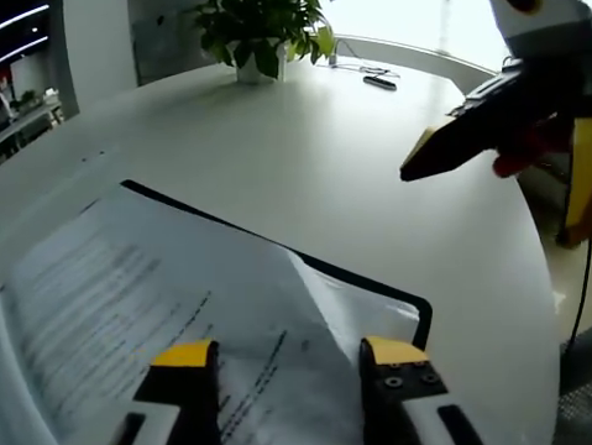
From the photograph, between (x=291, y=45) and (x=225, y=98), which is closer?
(x=225, y=98)

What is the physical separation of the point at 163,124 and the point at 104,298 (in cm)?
36.6

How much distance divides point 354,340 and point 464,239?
145 millimetres

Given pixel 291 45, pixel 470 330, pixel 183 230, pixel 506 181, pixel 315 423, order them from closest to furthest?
pixel 315 423 → pixel 470 330 → pixel 183 230 → pixel 506 181 → pixel 291 45

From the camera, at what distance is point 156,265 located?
0.516 ft

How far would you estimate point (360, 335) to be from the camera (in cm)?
12.2

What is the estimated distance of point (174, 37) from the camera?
7.064 feet

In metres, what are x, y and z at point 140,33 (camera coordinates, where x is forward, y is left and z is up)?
(2.172, 1.919, 2.369)

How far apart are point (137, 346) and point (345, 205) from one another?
0.618 feet

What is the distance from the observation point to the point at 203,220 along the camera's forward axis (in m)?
0.195

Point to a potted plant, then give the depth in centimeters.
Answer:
(261, 19), 46.1 centimeters

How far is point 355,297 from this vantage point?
145 mm

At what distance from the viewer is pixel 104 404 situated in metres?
0.080

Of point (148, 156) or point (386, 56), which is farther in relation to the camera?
point (386, 56)

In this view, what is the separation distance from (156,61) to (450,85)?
313.7 centimetres

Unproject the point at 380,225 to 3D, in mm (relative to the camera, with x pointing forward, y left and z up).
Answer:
(204, -68, -2)

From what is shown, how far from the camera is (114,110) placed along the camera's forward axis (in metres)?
0.543

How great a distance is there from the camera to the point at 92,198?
9.05 inches
